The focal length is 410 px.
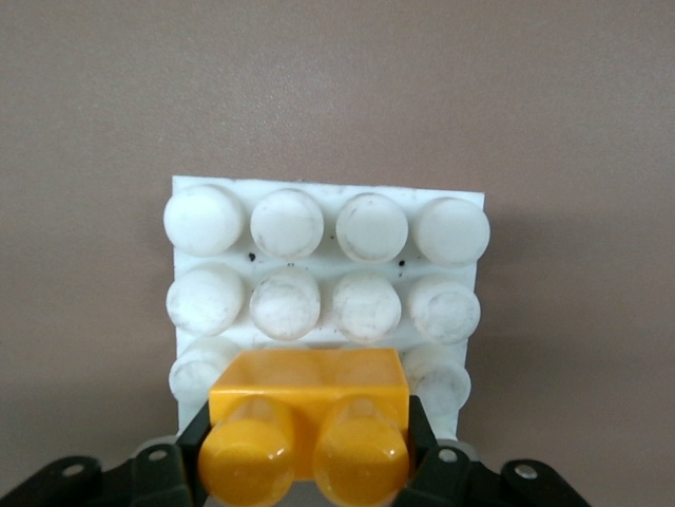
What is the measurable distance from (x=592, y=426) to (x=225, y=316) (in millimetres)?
182

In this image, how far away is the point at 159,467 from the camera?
0.345ft

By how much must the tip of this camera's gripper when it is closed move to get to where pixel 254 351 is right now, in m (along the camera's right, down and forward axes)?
(-0.022, -0.027, -0.009)

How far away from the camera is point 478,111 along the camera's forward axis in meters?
0.168

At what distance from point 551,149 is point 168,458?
0.590ft

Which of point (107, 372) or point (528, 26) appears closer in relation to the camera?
point (528, 26)

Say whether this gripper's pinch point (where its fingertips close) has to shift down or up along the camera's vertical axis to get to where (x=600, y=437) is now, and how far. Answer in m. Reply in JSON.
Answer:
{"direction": "down", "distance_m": 0.026}

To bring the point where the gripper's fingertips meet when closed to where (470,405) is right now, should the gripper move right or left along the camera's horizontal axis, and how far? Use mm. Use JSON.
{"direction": "right", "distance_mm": 72}

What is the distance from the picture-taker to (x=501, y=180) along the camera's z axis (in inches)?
6.84

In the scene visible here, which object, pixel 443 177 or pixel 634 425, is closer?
pixel 443 177

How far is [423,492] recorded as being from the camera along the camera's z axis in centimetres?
9.0

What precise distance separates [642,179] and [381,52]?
0.411 ft

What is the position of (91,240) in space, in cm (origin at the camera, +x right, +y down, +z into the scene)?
(-10.6, -0.8, 17.2)

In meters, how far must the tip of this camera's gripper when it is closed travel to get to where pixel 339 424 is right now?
0.057

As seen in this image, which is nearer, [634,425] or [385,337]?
[385,337]

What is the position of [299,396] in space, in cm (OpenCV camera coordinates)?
(-1.3, 4.2, 12.3)

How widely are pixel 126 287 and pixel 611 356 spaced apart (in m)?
0.223

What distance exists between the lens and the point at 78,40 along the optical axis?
6.20 inches

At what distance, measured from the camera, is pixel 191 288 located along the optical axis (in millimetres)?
153

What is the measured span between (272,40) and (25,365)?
0.177 meters

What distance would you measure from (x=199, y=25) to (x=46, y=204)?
96 millimetres

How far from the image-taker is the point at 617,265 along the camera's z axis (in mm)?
183

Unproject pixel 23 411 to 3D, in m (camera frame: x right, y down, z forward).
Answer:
(-0.145, 0.070, 0.185)

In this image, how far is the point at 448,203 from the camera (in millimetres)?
156

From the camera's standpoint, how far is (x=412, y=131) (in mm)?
169
